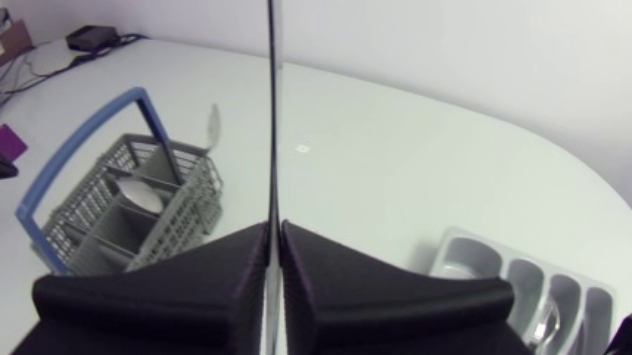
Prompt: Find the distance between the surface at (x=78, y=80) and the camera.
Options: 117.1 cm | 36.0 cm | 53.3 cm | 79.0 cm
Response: 79.0 cm

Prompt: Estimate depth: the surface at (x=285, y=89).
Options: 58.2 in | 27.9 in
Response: 27.9 in

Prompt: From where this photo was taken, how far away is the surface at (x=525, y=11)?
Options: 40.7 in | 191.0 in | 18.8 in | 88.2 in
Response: 18.8 in

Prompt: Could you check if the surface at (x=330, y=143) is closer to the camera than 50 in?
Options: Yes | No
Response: Yes

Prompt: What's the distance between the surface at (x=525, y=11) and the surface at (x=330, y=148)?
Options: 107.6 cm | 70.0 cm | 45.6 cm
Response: 45.6 cm

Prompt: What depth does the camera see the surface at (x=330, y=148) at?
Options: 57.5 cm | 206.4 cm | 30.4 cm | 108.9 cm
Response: 57.5 cm

